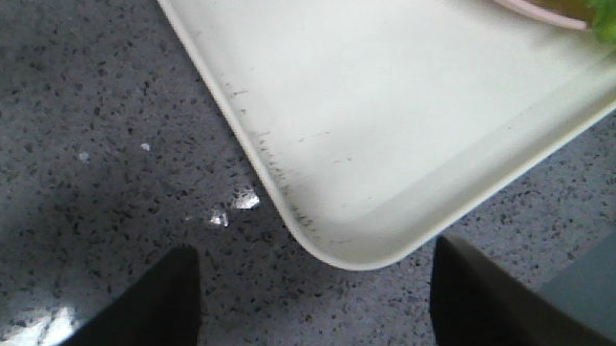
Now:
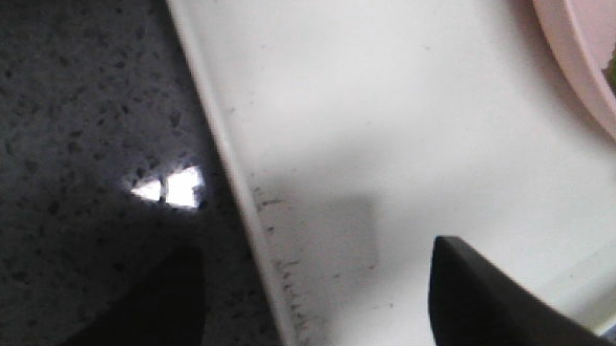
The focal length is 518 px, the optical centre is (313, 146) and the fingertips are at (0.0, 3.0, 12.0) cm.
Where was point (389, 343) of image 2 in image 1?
[355, 187]
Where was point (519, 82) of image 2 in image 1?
out of view
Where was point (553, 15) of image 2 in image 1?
out of view
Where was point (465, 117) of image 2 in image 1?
[383, 15]
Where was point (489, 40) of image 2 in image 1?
out of view
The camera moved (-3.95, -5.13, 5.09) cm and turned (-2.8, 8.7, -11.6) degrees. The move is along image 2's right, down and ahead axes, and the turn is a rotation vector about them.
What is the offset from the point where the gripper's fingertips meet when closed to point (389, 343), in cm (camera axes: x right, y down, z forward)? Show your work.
Same point in image 1: (355, 187)
Lens distortion: small
Without the rotation = (355, 187) rotated by (2.8, -8.7, 11.6) degrees = (270, 161)
Parallax in y = 161 - 343 = -182 px
Pixels from centre = 161 - 146 = 15 px
Depth = (focal length * move down - pixels from centre * move ahead) / parallax = (518 * (-5.13) - 15 * 5.09) / (-182) = (-2657.34 - 76.35) / (-182) = -2733.69 / (-182) = 15.0 cm
Right of the camera = (x - centre x) * depth / focal length = (389 - 313) * 15.0 / 518 = 2.2 cm
Down from the camera = (y - centre y) * depth / focal length = (343 - 146) * 15.0 / 518 = 5.7 cm
From the fingertips = (right, down, depth) - fingertips = (2.2, 5.7, 15.0) - (0.0, 3.0, 12.0) = (2.2, 2.7, 3.0) cm
Between the fingers? no
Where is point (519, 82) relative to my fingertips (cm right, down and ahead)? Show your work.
Same point in image 1: out of view, so can't triangulate
Depth ~ 16.8 cm
Right of the camera = (x - centre x) * depth / focal length = (519 - 313) * 16.8 / 518 = 6.7 cm
Down from the camera = (y - centre y) * depth / focal length = (82 - 146) * 16.8 / 518 = -2.1 cm
From the fingertips = (right, down, depth) - fingertips = (6.7, -2.1, 16.8) - (0.0, 3.0, 12.0) = (6.7, -5.1, 4.8) cm
Between the fingers? no
